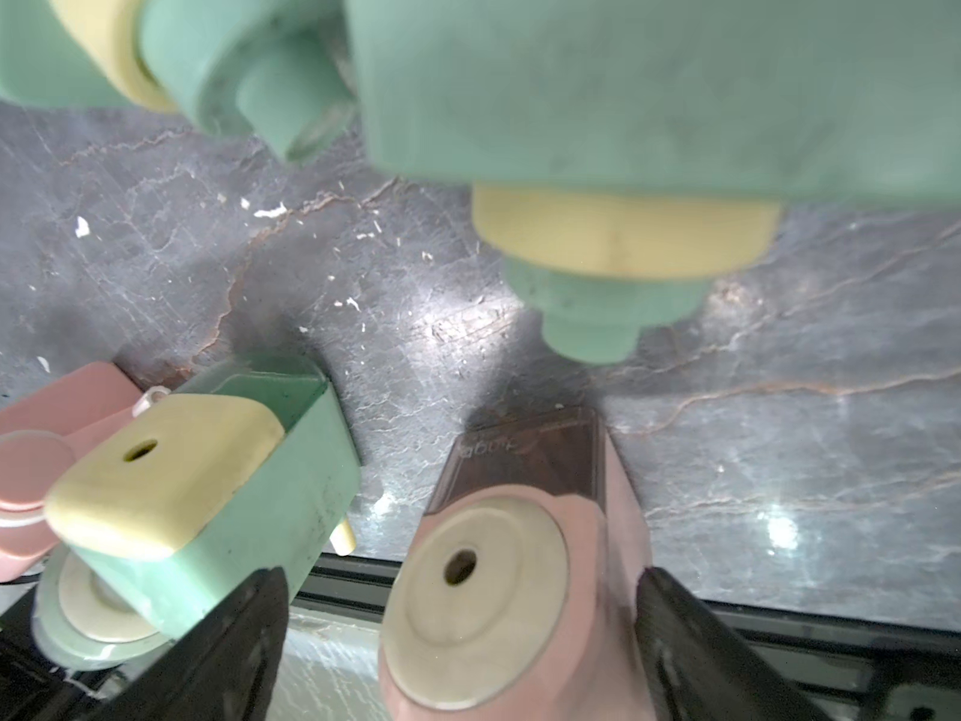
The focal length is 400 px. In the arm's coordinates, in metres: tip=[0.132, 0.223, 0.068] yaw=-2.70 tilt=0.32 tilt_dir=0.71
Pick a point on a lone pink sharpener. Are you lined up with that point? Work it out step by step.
Lone pink sharpener: pixel (494, 593)
Where the gripper would land: (462, 588)
Error right in the picture ≈ 0.009 m
Error up in the picture ≈ 0.007 m
Picture right, in the arm's axes = (cos(yaw), sin(yaw)) = (cos(-2.70), sin(-2.70)) = (-0.904, -0.427)
Picture up, in the arm's axes = (-sin(yaw), cos(yaw)) = (0.427, -0.904)
Move = error right * picture right + error up * picture up = 0.009 * (-0.904, -0.427) + 0.007 * (0.427, -0.904) = (-0.005, -0.010) m
New position = tip + move = (0.132, 0.223) + (-0.005, -0.010) = (0.127, 0.213) m
Length of the move = sqrt((-0.005)^2 + (-0.010)^2) = 0.011 m
Lined up (within 0.02 m)? 0.011 < 0.02, so yes
